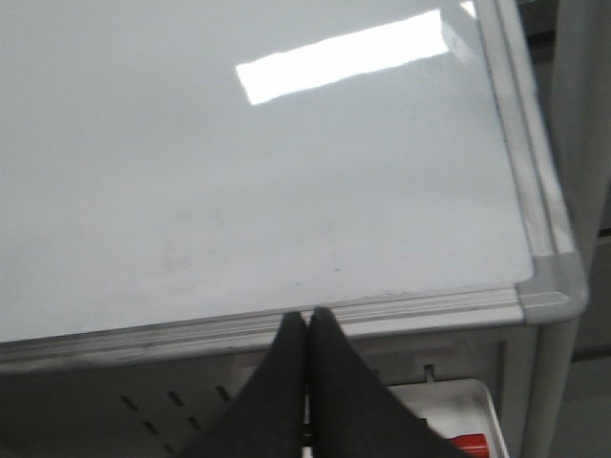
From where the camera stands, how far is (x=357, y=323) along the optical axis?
0.236 m

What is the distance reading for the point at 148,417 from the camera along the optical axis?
0.390m

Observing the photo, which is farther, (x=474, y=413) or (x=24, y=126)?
(x=474, y=413)

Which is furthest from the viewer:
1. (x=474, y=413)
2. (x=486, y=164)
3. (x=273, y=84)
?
(x=474, y=413)

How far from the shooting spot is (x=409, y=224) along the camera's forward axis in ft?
0.791

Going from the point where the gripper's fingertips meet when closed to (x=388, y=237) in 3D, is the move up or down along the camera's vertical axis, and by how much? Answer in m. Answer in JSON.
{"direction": "up", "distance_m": 0.022}

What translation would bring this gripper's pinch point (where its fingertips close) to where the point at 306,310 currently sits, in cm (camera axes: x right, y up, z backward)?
(-0.2, -1.6, -12.5)

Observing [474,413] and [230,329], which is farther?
[474,413]

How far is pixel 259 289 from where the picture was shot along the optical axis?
248mm

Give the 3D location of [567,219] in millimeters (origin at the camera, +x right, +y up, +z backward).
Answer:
(123, 0, -225)

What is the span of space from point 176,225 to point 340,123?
10.6 cm

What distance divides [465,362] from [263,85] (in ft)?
0.771

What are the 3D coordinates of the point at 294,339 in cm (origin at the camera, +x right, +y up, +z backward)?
(-0.3, -2.5, -9.7)

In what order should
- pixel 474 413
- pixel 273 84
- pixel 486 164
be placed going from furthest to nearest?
pixel 474 413 > pixel 273 84 > pixel 486 164

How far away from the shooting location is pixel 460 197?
23.9 cm

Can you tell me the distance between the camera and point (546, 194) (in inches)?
8.97

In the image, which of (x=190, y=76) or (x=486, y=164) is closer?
(x=486, y=164)

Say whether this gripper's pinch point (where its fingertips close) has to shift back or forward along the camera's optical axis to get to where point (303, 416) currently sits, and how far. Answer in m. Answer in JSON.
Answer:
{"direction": "back", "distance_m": 0.045}

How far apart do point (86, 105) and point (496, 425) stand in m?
0.336

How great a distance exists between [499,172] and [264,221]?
12.4cm

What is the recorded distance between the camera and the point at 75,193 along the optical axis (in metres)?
0.266

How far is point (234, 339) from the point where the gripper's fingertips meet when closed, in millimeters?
136

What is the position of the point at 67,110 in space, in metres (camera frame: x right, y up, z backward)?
(-0.139, 0.063, -0.271)

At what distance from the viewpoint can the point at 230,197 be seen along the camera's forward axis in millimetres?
257

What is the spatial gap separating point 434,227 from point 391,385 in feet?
0.604

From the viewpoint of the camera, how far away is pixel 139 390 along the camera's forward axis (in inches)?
14.04

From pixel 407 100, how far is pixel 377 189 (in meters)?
0.050
